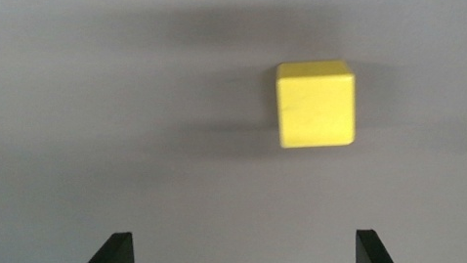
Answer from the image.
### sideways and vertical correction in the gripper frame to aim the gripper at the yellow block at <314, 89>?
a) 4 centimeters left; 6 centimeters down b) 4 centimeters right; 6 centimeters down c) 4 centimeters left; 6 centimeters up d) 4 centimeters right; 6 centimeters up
d

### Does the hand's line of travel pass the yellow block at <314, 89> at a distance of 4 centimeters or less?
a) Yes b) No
b

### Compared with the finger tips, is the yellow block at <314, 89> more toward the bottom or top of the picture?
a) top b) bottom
a

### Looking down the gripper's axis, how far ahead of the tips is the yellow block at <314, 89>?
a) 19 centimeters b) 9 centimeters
b

